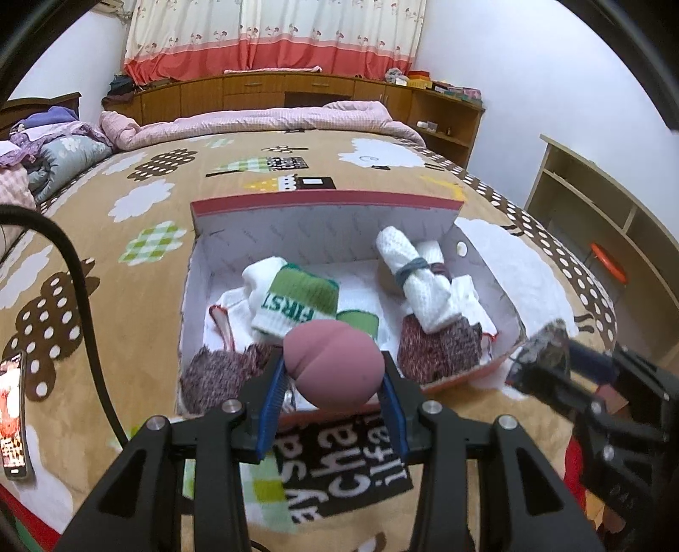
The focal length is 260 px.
Operator: What distance separates point [220, 156] from the camera?
Robot: Approx. 594 mm.
Operator: dist point [196, 336] to the box near [323, 202]?
Robot: Approx. 158 mm.
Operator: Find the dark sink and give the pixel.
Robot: I don't see the dark sink anywhere in the frame.
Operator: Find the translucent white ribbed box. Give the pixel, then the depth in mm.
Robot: I'd need a view that shows the translucent white ribbed box, and this one doesn't.
Operator: Is there a pink ball in view? (Y/N)
Robot: Y.
Operator: depth of point [322, 285]
Robot: Approx. 176 mm.
